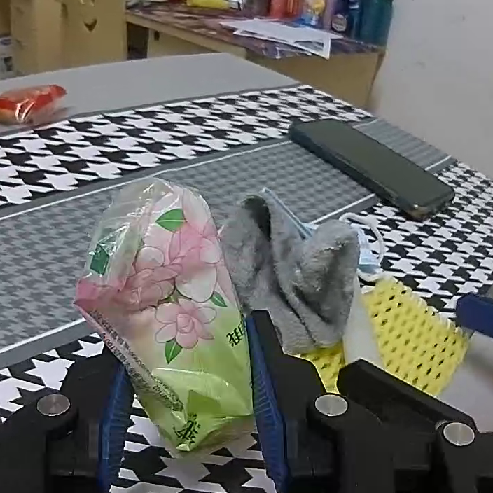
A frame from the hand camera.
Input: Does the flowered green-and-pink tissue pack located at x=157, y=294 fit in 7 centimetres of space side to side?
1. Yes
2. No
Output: 1
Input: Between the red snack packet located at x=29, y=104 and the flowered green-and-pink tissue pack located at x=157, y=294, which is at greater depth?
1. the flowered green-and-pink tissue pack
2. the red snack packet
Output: 2
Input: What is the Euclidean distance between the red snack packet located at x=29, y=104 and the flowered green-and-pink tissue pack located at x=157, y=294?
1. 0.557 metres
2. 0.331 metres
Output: 2
